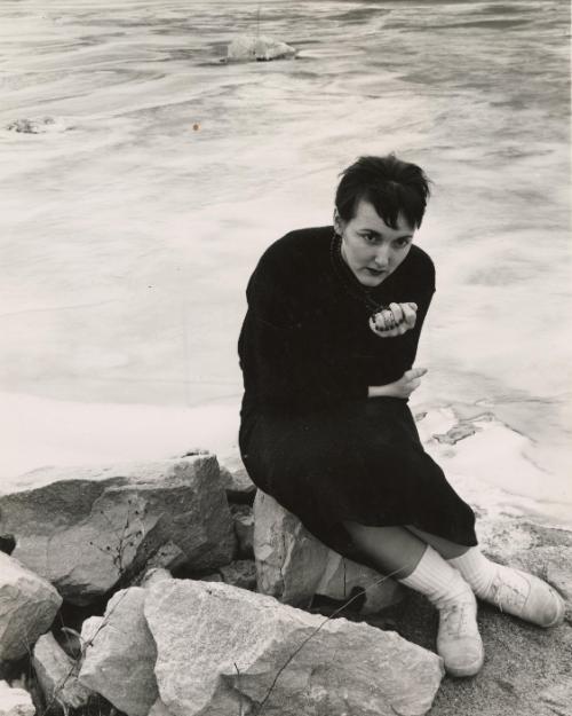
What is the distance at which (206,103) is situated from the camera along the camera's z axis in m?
8.01

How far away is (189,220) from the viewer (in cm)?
556

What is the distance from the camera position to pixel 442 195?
582 centimetres

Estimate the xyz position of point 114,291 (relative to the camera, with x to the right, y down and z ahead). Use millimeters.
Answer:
(-813, -315, 4703)

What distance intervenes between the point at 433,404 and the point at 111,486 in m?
1.44

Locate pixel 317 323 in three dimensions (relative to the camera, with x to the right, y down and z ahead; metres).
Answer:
(0.08, -0.09, 2.52)

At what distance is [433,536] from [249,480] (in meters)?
0.74

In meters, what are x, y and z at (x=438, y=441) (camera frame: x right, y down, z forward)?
(0.53, 0.29, 3.41)

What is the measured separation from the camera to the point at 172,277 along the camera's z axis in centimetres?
483

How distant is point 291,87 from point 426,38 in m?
2.77

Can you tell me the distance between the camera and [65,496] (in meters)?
2.63

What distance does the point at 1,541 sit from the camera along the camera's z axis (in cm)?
265

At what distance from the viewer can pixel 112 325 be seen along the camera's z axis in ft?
14.3

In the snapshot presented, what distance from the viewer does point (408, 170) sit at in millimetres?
2334

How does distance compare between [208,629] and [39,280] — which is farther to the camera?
[39,280]

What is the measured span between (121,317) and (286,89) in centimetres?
454

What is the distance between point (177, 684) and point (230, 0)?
14.0m

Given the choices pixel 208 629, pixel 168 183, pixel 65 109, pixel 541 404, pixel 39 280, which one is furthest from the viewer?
pixel 65 109

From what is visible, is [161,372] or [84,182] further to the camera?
[84,182]

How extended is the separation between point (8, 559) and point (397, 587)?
975 mm

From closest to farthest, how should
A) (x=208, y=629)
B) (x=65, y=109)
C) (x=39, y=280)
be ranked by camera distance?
(x=208, y=629) < (x=39, y=280) < (x=65, y=109)

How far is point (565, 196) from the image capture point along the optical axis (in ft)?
18.8

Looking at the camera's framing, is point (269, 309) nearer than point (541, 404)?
Yes
